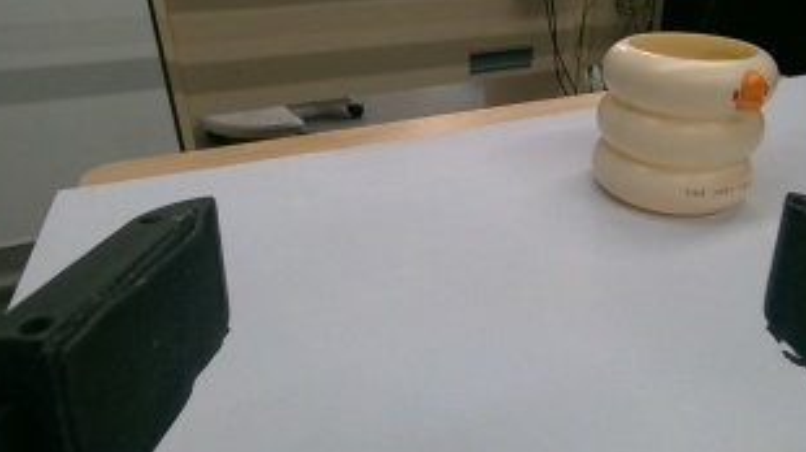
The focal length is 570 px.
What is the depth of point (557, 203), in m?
0.38
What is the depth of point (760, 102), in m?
0.32
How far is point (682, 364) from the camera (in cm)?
24.3
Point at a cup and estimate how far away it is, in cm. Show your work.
Location: (679, 125)
Endpoints: (596, 111), (763, 136)
Span in the image = √((763 - 596)² + (136 - 111)²) = 169 px
True span ≈ 10.0 cm
Distance = focal length · true span / span in the image = 570 · 10.0 / 169 = 33.7 cm
